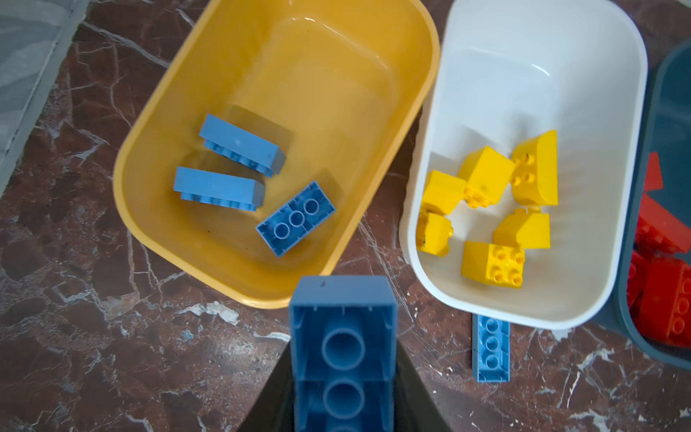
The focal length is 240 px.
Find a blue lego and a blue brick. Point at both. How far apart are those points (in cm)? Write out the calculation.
Blue lego: pixel (342, 309), depth ≈ 7.3 cm
Blue brick: pixel (231, 141), depth ≈ 20.1 cm
Gap across the image ≈ 12.5 cm
Depth gap = 20.1 − 7.3 = 12.8 cm
Straight-line distance = √(gap across the image² + depth gap²) = √(12.5² + 12.8²) = 17.9 cm
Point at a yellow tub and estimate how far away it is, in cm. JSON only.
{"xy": [315, 72], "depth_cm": 23.7}
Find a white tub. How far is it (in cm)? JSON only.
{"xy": [545, 63], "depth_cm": 24.0}
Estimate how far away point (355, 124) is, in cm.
23.7
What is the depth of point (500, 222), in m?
0.244
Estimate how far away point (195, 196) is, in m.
0.204
